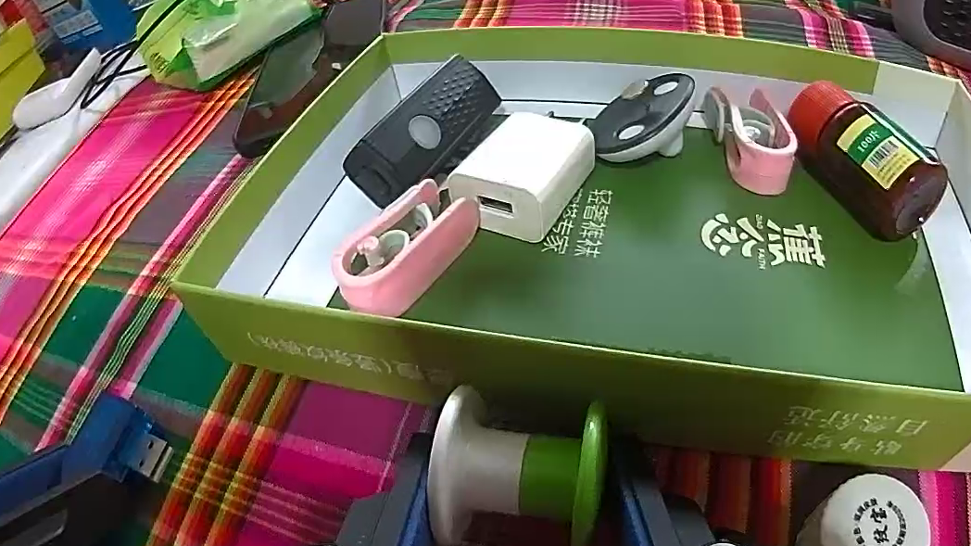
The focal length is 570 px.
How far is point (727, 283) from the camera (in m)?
0.15
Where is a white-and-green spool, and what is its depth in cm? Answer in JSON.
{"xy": [518, 474], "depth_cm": 9.8}
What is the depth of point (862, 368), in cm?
12.9
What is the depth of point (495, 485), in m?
0.10
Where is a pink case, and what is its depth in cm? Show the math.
Position in the image: (407, 251)
Opposite edges: (374, 218), (438, 278)
Size in pixels = sqrt((438 - 374)^2 + (278 - 218)^2) = 88 px
Real size: about 2.5 cm
Depth = focal length * real size / size in pixels = 570 * 2.5 / 88 = 16.2 cm
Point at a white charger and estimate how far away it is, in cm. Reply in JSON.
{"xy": [523, 177], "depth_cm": 15.9}
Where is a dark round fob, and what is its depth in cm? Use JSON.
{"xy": [648, 117], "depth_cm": 17.5}
